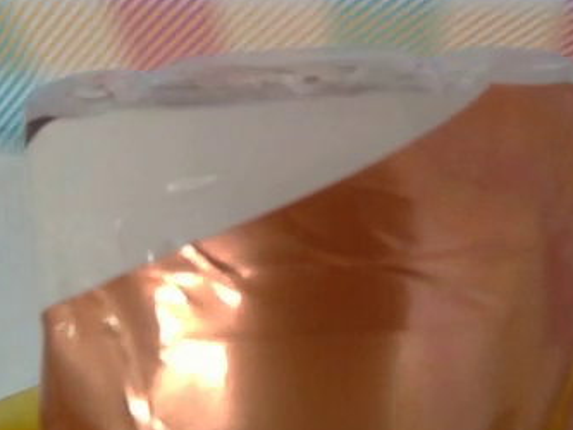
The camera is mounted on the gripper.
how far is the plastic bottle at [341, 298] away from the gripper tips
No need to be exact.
About 4 centimetres
